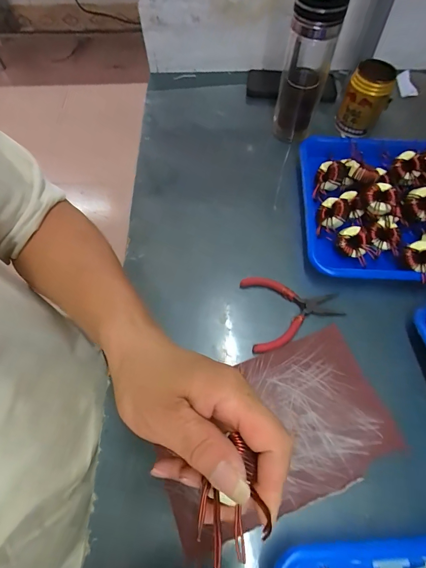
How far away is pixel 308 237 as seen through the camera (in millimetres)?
414

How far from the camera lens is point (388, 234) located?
41.3 centimetres

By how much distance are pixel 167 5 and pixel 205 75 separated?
0.131 meters

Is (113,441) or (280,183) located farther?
(280,183)

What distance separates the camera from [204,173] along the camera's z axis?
21.38 inches

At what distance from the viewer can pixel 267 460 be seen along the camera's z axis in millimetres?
180

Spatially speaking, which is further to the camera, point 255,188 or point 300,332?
point 255,188

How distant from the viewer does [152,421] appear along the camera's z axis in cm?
19.0

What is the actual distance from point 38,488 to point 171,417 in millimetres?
176

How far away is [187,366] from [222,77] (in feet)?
2.149

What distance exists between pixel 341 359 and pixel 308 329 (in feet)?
0.157

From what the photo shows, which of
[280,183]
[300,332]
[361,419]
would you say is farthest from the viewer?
[280,183]

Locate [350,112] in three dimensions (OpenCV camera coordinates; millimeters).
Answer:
(223, -278, 518)

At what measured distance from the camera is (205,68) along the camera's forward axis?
63.8cm

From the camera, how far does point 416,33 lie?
23.49 inches

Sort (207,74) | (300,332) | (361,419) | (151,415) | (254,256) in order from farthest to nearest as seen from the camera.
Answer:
(207,74) → (254,256) → (300,332) → (361,419) → (151,415)

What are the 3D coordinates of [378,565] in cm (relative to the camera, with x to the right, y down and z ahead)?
(13.4, 22.7, 25.8)

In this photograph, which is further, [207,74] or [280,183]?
[207,74]

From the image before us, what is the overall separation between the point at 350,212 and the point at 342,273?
0.351 feet

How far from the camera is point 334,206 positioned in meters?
0.418

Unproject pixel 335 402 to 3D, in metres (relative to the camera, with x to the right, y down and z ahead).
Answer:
(0.128, 0.125, 0.335)

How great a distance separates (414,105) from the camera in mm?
615

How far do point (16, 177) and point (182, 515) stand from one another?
0.346m
